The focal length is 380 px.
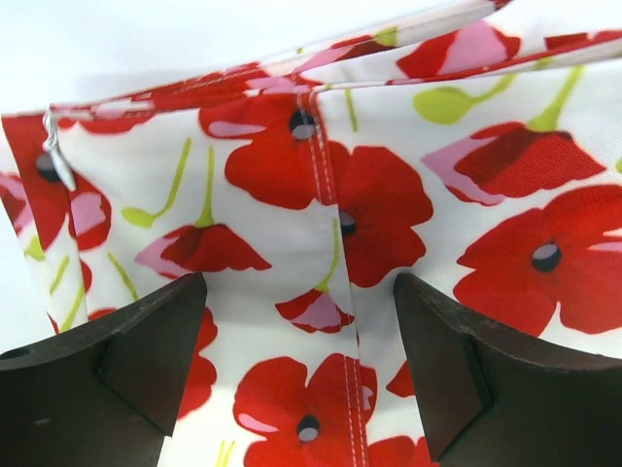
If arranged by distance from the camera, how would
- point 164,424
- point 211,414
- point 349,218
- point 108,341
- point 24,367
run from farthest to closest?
point 211,414 > point 349,218 > point 164,424 > point 108,341 > point 24,367

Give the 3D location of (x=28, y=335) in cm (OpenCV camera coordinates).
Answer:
(-11.9, 4.0, 15.7)

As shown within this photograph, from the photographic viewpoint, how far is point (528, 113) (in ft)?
0.38

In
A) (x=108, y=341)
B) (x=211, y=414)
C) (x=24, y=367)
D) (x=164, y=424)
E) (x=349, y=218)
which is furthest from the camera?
(x=211, y=414)

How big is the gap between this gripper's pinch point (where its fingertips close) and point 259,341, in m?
0.03

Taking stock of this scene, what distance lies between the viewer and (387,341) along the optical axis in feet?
0.48

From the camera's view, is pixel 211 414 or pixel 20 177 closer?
pixel 20 177

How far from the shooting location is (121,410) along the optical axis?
85 millimetres

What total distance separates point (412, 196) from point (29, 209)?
140 millimetres

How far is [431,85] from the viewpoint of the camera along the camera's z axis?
115mm

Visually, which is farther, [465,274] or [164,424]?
[465,274]

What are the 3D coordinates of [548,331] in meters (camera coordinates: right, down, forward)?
(0.087, 0.034, 0.139)

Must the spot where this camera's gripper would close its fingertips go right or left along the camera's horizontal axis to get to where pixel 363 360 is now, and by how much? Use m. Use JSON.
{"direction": "right", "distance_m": 0.026}

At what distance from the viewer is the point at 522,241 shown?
13.0cm

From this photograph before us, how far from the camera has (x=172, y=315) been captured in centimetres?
11.5

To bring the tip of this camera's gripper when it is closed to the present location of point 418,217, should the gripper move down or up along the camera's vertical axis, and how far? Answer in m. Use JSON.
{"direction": "up", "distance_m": 0.024}

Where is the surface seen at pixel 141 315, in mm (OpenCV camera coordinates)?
(-45, 20, 98)

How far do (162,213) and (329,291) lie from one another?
0.220 ft

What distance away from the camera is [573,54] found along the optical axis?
112mm

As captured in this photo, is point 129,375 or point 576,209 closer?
point 129,375

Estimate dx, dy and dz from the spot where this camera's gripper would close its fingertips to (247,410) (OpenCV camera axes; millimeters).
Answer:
(-23, 57, 12)

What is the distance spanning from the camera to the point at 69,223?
0.464 feet

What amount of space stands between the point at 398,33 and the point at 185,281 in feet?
0.35

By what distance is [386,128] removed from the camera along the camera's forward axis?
12.1 cm

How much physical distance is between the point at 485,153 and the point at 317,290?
0.07 metres

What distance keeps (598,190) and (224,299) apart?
0.442 ft

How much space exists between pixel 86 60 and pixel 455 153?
128 millimetres
